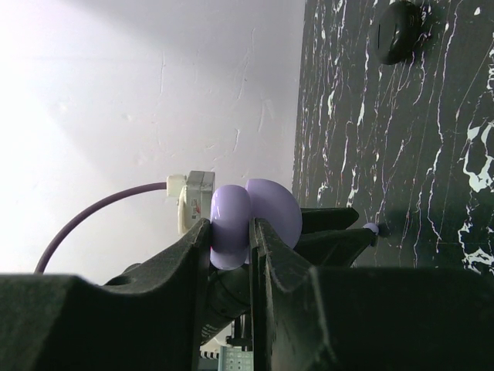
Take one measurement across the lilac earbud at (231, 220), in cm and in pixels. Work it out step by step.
True span ~ 4.3 cm
Opposite edges: (230, 269), (232, 185)
Span in pixels = sqrt((232 - 230)**2 + (269 - 185)**2) = 84 px
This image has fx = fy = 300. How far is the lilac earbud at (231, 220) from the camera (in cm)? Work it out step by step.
Depth = focal length * true span / span in pixels = 300 * 4.3 / 84 = 15.4 cm
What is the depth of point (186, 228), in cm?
25.0
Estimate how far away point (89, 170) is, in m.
0.764
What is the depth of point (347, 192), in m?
0.388
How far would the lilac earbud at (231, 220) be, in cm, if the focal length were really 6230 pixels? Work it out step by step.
Depth = focal length * true span / span in pixels = 6230 * 4.3 / 84 = 318.9 cm
